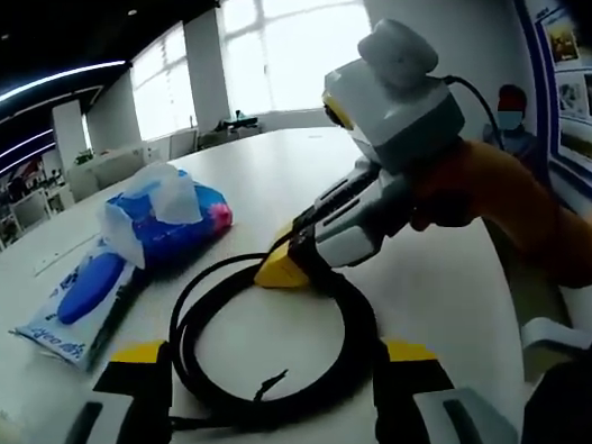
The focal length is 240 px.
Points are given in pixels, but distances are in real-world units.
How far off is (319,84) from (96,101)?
15.279 feet

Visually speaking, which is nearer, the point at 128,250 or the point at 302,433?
the point at 302,433

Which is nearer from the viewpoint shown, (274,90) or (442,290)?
(442,290)

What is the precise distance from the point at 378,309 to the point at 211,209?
0.674 ft

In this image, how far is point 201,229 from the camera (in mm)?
241

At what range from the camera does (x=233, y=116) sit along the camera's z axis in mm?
2299

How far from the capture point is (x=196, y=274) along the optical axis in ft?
0.670

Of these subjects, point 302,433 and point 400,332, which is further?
point 400,332

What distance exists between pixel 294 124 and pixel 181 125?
169.8cm

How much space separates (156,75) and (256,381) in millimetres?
3851

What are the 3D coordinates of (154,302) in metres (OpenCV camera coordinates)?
(-0.122, 0.069, 0.170)

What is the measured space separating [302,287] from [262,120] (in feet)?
7.549

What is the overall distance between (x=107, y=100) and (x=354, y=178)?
17.298 ft

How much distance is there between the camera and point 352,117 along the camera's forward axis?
10.9 cm

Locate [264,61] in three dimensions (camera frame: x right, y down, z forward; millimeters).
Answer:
(-277, -1575, 1920)

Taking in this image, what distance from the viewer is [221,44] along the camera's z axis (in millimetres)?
1961

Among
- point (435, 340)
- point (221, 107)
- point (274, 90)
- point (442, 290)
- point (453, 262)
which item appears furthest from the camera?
point (221, 107)

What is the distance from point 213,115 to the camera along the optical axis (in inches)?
93.68

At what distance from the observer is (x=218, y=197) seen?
277 millimetres

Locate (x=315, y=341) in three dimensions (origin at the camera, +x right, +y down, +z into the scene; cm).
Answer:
(1.3, 7.2, 13.1)

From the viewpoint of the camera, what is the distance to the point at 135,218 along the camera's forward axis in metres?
0.186

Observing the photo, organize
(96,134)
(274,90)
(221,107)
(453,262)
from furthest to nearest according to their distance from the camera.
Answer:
(96,134)
(221,107)
(274,90)
(453,262)

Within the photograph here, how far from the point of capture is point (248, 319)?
0.153m
